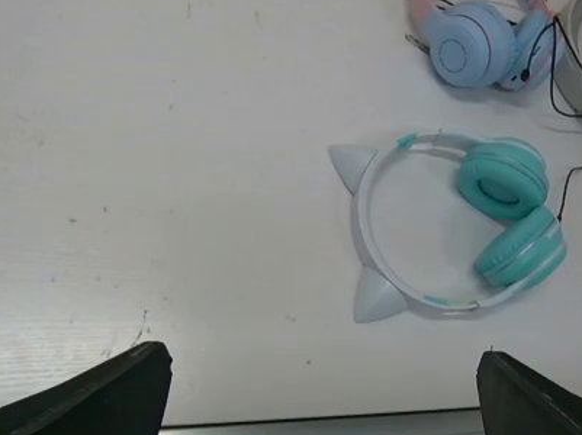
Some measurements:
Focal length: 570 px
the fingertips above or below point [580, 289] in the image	below
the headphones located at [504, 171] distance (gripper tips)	42cm
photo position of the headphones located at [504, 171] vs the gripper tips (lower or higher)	higher
